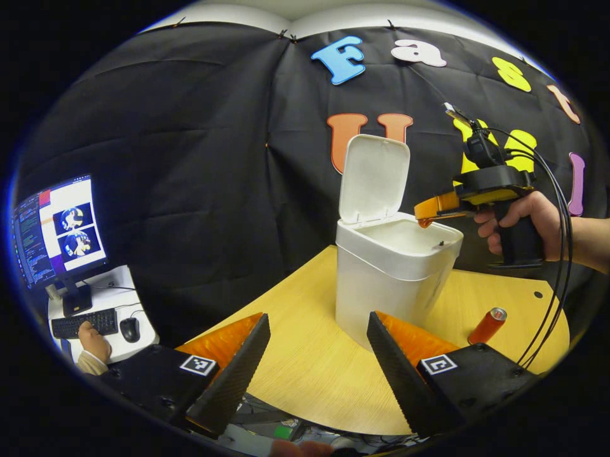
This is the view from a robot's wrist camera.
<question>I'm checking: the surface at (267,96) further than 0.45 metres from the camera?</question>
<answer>yes</answer>
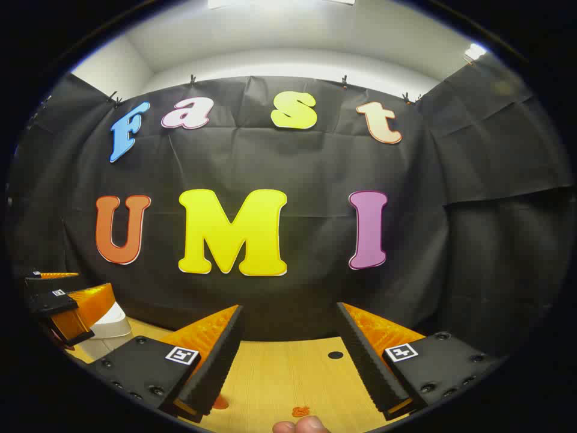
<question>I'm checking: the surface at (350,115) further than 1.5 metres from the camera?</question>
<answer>no</answer>
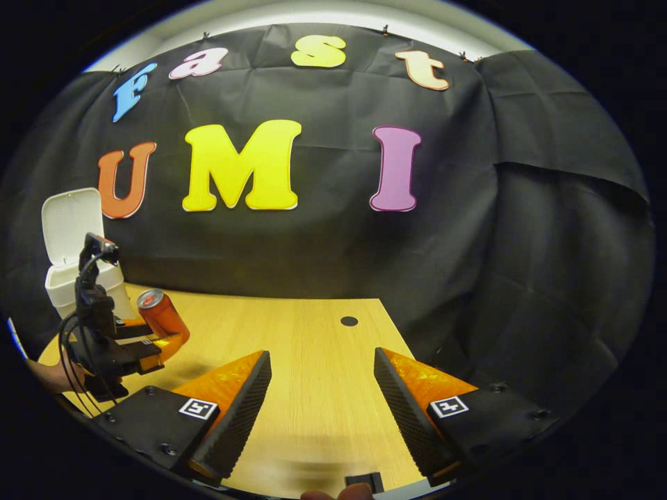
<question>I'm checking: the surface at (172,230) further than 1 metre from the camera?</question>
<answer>no</answer>
